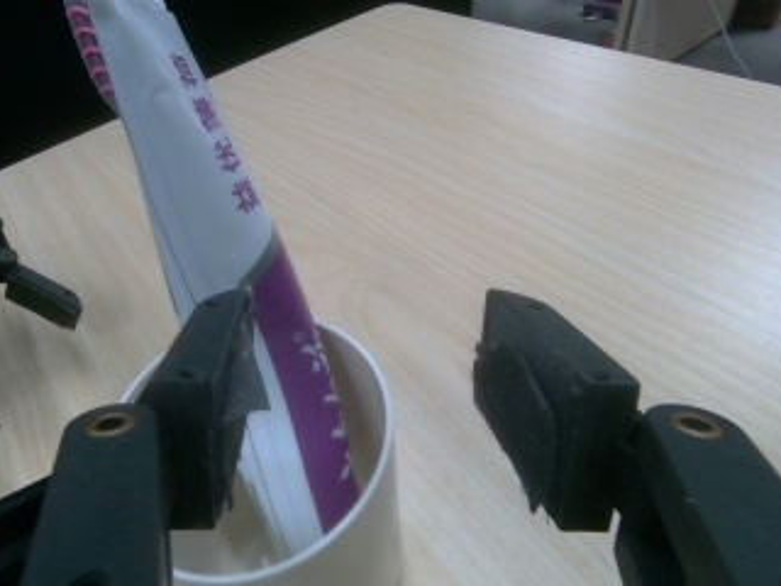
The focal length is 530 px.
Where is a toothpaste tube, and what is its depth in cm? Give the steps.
Pixel: (218, 238)
Edges: (167, 282), (280, 237)
Size in the image = sqrt((280 - 167)**2 + (282 - 237)**2) = 122 px
True size ~ 3.0 cm
Depth = focal length * true size / size in the image = 530 * 3.0 / 122 = 13.0 cm
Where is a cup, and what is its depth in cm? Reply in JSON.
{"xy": [223, 555], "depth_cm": 20.1}
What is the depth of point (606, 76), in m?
0.421
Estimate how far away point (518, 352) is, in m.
0.085
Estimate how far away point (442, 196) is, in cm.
34.8
